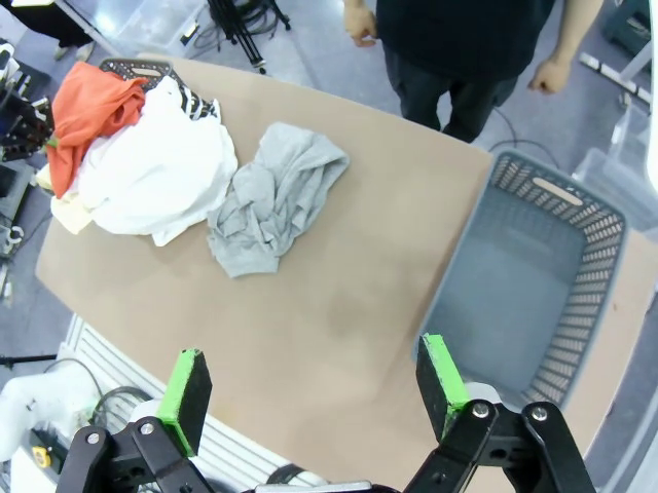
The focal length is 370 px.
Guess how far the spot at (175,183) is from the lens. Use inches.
20.7 inches
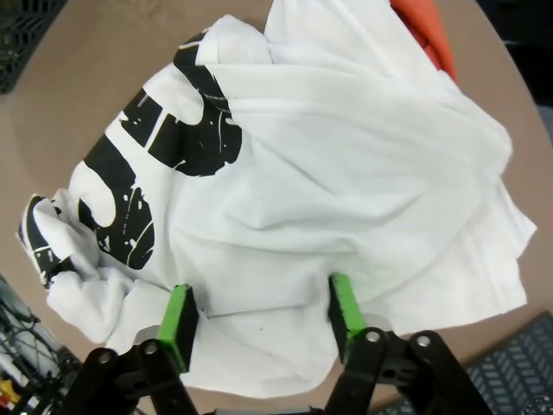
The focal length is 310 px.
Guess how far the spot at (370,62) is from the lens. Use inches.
4.0 inches
